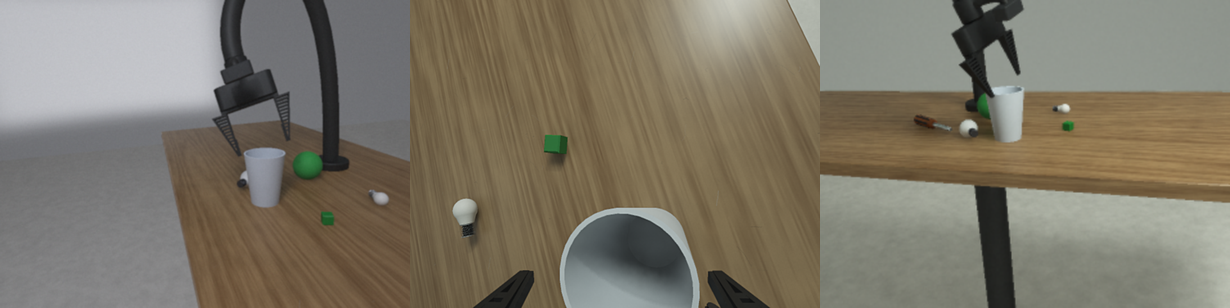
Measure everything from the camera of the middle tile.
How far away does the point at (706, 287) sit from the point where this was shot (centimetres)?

Approximately 22.1 centimetres.

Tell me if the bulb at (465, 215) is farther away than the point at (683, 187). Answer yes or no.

yes

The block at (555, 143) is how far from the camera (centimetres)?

25.6 centimetres from the camera.

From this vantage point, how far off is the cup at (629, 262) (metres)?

It's roughly 0.225 metres from the lens.

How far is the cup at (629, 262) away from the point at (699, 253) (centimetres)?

I'd say 6.1 centimetres.

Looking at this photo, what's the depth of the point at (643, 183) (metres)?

It's roughly 0.244 metres from the lens.

